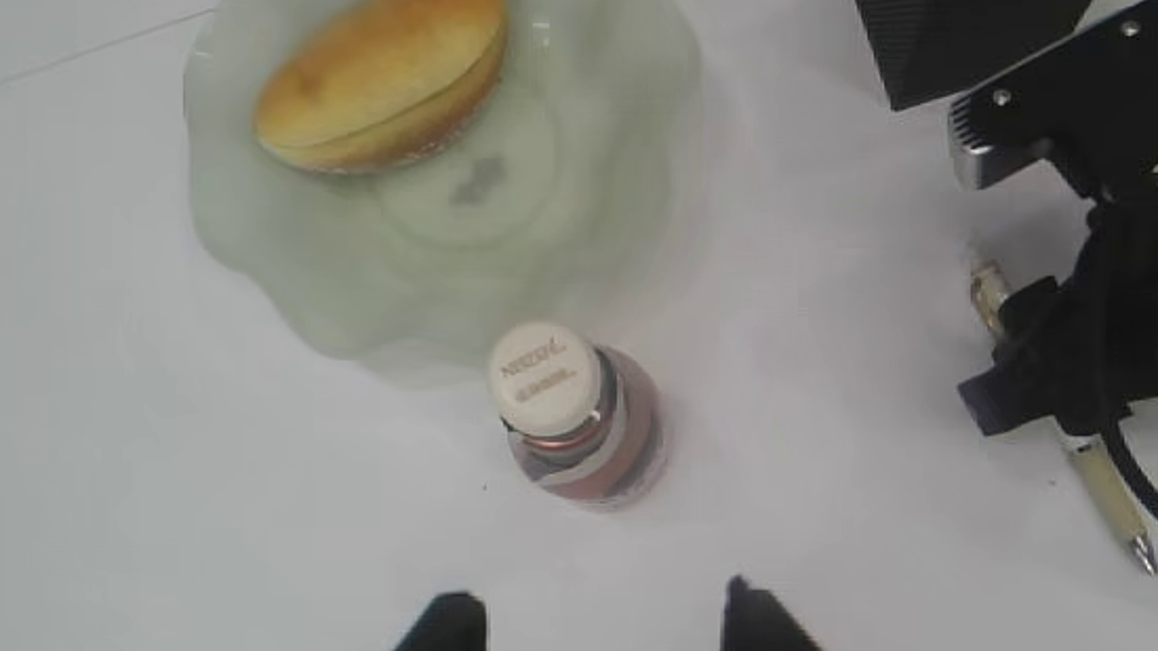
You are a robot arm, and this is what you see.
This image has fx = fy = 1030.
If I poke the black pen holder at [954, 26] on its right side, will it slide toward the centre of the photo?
Yes

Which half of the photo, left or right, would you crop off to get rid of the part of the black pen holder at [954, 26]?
Right

